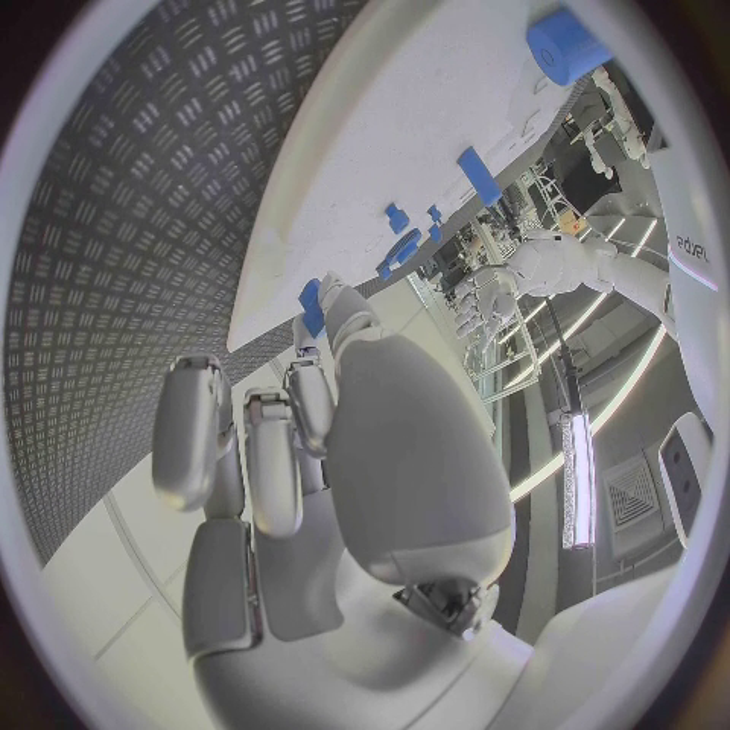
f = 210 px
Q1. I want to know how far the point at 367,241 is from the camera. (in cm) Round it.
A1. 18 cm.

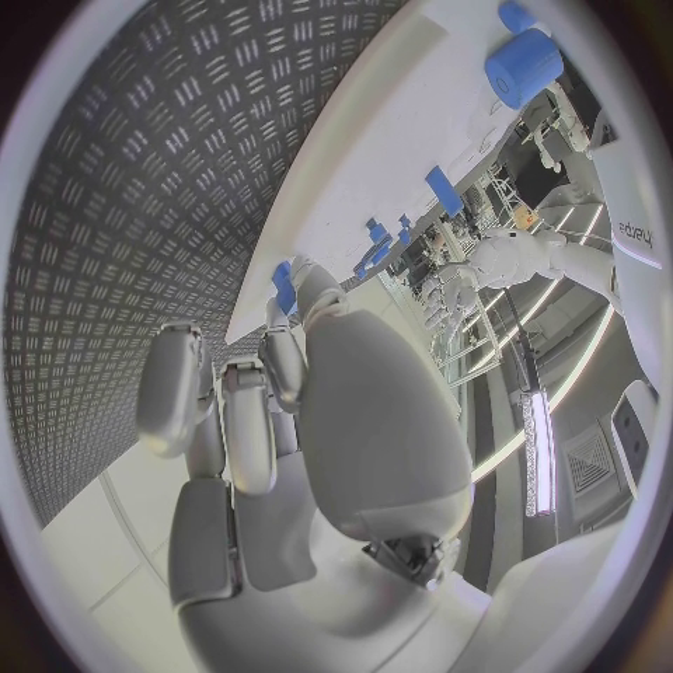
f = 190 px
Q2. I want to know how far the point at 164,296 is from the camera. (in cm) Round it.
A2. 7 cm.

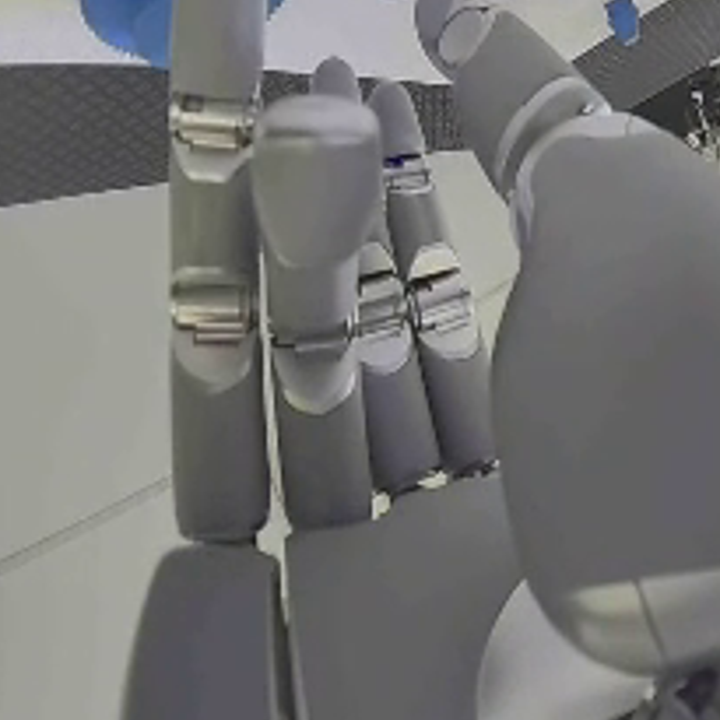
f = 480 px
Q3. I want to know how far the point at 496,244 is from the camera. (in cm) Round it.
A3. 120 cm.

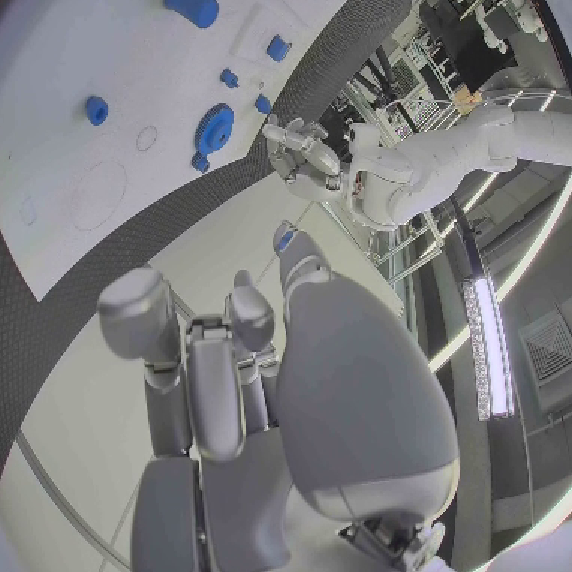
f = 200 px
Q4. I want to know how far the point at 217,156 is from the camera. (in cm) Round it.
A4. 31 cm.

